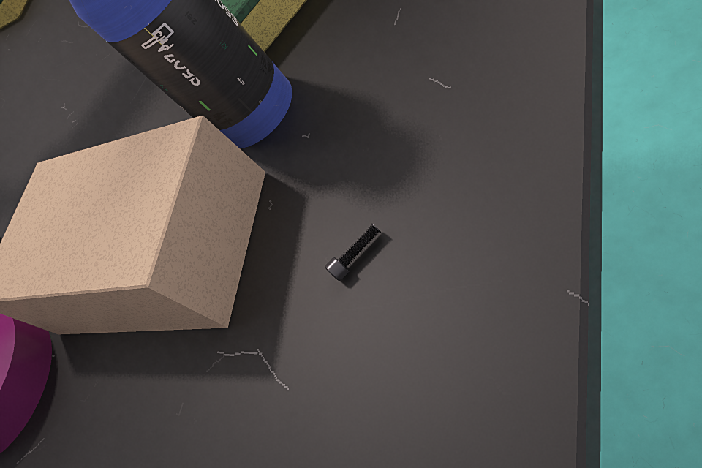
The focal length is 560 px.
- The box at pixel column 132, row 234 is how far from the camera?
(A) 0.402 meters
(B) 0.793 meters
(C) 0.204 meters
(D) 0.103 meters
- (C)
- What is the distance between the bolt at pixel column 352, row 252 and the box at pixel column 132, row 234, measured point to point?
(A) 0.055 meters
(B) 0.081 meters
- (B)
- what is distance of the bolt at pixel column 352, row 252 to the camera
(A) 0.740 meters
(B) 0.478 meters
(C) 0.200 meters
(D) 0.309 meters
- (C)
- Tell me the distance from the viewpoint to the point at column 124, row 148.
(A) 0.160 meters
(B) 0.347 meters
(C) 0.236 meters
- (C)
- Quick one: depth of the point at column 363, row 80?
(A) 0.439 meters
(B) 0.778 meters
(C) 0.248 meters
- (C)
